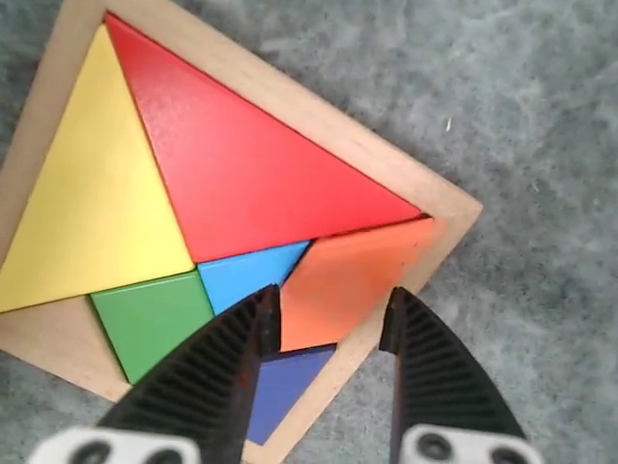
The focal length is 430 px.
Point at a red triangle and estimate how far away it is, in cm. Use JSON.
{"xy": [250, 168], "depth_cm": 12.0}
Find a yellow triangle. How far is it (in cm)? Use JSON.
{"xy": [93, 203], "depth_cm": 12.4}
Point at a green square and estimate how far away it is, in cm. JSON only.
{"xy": [151, 319], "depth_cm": 13.7}
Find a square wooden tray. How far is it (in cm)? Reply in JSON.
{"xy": [448, 209], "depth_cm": 12.2}
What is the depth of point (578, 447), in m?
0.16
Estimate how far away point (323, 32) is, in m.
0.11
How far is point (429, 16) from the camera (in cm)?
11.3
